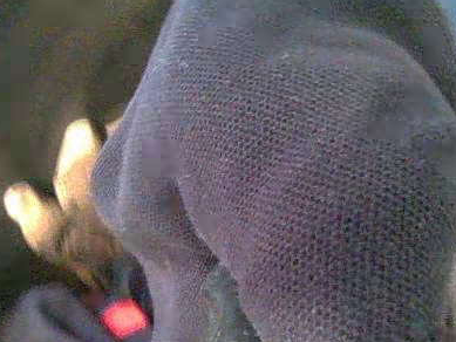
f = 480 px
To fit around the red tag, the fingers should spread 0.019 m.
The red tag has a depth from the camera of 0.244 m.
